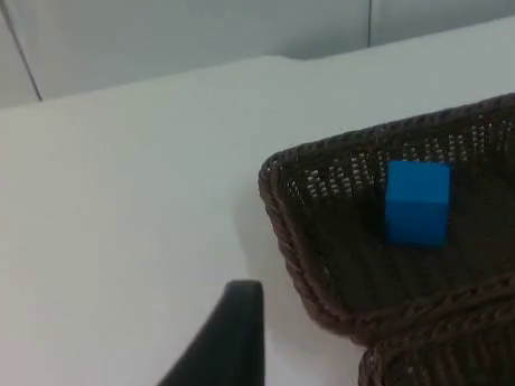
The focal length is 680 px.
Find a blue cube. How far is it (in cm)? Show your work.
Location: (418, 186)
Edges: (415, 244), (419, 162)
Apparent span = √((419 − 415)² + (244 − 162)²) = 82 px
Actual span ≈ 6.8 cm
Distance = focal length × actual span ÷ apparent span = 680 × 6.8 ÷ 82 = 56.4 cm
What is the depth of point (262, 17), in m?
0.791
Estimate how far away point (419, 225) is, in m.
0.560
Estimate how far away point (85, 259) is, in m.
0.609
